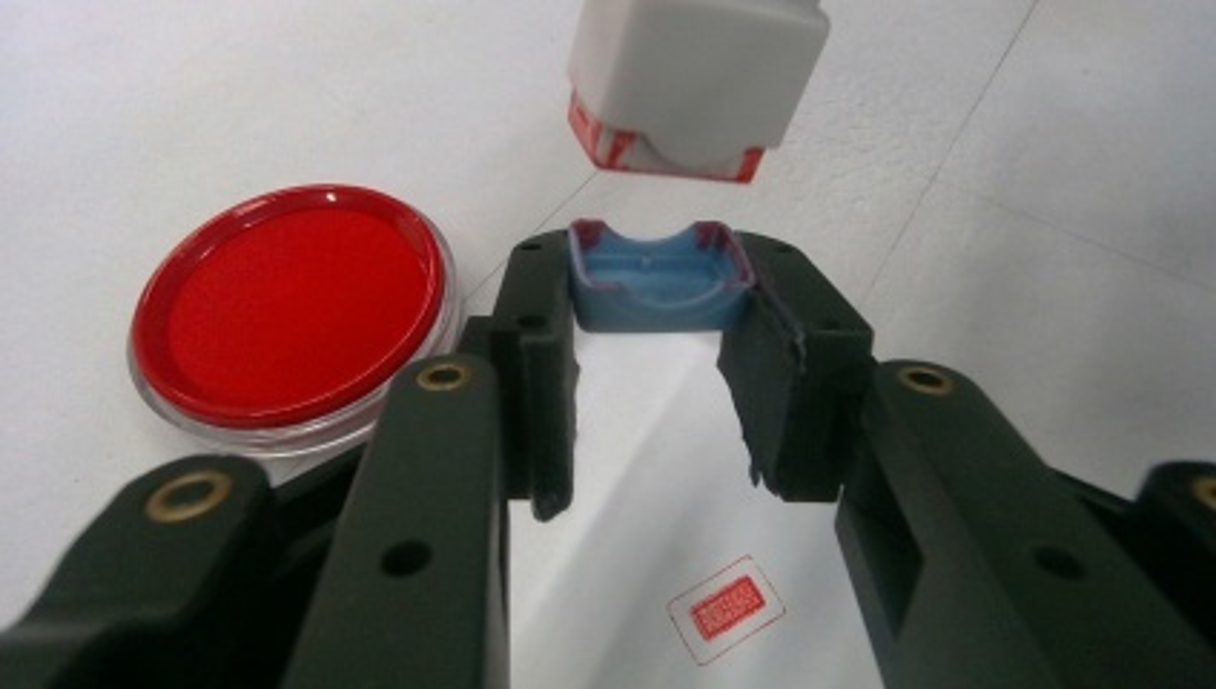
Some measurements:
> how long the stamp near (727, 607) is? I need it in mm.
about 21 mm
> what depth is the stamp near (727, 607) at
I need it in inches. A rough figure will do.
about 5 in
